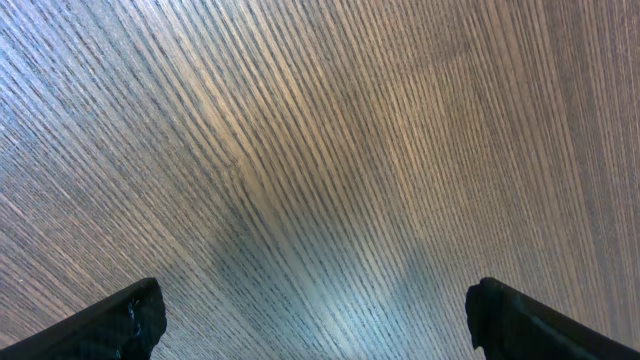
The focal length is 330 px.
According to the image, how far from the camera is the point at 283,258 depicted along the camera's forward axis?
0.424 ft

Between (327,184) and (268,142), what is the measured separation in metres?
0.027

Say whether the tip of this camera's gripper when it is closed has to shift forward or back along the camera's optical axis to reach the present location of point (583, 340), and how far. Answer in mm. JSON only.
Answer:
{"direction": "back", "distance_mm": 36}

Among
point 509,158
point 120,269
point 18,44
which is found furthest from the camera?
point 509,158

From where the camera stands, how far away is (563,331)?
6.3cm

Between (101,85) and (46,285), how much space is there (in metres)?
0.073

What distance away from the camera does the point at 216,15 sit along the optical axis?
3.89 inches

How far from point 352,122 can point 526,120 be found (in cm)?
7.6

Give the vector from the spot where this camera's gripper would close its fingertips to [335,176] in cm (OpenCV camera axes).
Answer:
(0.6, -3.5, 2.8)

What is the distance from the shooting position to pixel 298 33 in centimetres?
10.5

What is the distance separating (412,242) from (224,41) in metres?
0.107

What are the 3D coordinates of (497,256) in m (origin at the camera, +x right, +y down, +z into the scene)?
(0.084, 0.036, 0.155)

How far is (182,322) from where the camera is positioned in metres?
0.128

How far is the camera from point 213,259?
0.123 m

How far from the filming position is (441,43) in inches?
4.60

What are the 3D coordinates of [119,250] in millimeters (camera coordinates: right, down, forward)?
(-72, 25, 114)

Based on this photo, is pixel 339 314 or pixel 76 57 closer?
pixel 76 57

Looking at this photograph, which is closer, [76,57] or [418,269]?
[76,57]

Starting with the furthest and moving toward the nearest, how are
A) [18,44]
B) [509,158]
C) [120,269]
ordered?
[509,158] > [120,269] > [18,44]

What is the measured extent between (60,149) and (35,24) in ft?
0.116

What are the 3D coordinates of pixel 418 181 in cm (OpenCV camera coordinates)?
(3.9, 0.0, 13.2)

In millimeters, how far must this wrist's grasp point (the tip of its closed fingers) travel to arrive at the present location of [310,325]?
56

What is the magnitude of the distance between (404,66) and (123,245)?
0.119 m

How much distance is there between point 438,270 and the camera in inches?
5.87

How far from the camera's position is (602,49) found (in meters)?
0.133

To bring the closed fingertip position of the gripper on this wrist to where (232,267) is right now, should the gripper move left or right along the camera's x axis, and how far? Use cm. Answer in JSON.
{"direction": "left", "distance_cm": 3.4}

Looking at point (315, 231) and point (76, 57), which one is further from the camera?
point (315, 231)
